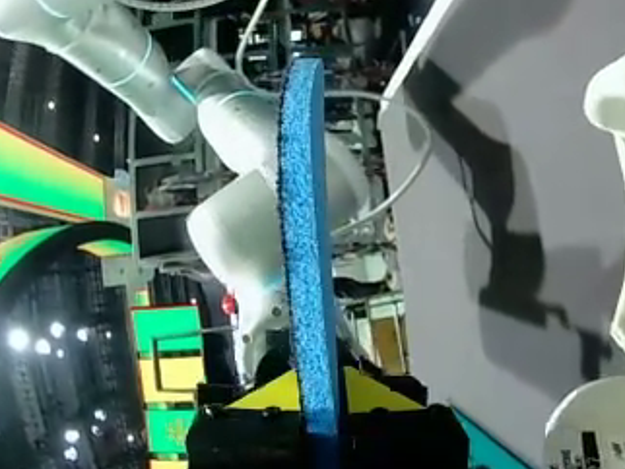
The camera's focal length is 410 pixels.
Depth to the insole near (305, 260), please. 81 mm.
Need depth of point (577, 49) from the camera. 260 mm.
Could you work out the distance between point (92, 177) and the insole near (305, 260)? 6728 mm.
